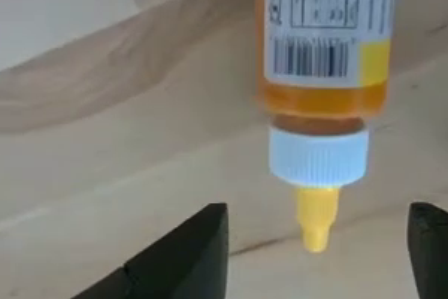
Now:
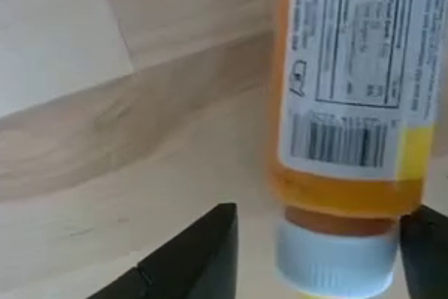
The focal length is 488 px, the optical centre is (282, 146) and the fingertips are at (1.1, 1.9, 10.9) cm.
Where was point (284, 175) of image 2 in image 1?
[270, 90]
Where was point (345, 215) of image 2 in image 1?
[322, 117]
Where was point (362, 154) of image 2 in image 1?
[330, 67]
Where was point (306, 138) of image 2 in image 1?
[285, 58]
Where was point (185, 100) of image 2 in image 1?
[184, 34]
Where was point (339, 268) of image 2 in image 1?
[322, 162]
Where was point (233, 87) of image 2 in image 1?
[224, 20]
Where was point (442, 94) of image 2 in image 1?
[394, 15]
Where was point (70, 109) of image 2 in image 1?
[90, 47]
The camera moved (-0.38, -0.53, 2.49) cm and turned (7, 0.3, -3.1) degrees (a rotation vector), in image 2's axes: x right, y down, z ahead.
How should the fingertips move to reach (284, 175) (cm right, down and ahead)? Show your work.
Same point in image 1: (270, 90)
Lens distortion: small
Without the rotation = (270, 90) rotated by (-7, -0.3, 3.1) degrees = (269, 149)
Disparity in y = 149 − 175 = -26 px
Pixels from centre = 149 − 146 = 3 px
Depth = (focal length × move down − pixels from centre × move ahead) ÷ disparity = (488 × (-0.53) − 3 × 2.49) ÷ (-26) = (-258.64 − 7.47) ÷ (-26) = -266.11 ÷ (-26) = 10.2 cm
Right of the camera = (x − centre x) × depth ÷ focal length = (284 − 282) × 10.2 ÷ 488 = 0.0 cm
Down from the camera = (y − centre y) × depth ÷ focal length = (175 − 146) × 10.2 ÷ 488 = 0.6 cm
From the fingertips = (right, down, depth) − fingertips = (0.0, 0.6, 10.2) − (1.1, 1.9, 10.9) = (-1.1, -1.3, -0.7) cm
Between the fingers? maybe
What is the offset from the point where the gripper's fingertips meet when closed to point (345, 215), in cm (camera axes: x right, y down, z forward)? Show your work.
Same point in image 1: (322, 117)
Lens distortion: small
Without the rotation = (322, 117) rotated by (-7, -0.3, 3.1) degrees = (319, 179)
Disparity in y = 179 − 215 = -36 px
Pixels from centre = 179 − 146 = 33 px
Depth = (focal length × move down − pixels from centre × move ahead) ÷ disparity = (488 × (-0.53) − 33 × 2.49) ÷ (-36) = (-258.64 − 82.17) ÷ (-36) = -340.81 ÷ (-36) = 9.5 cm
Right of the camera = (x − centre x) × depth ÷ focal length = (345 − 282) × 9.5 ÷ 488 = 1.2 cm
Down from the camera = (y − centre y) × depth ÷ focal length = (215 − 146) × 9.5 ÷ 488 = 1.3 cm
From the fingertips = (right, down, depth) − fingertips = (1.2, 1.3, 9.5) − (1.1, 1.9, 10.9) = (0.1, -0.6, -1.4) cm
Between the fingers? yes
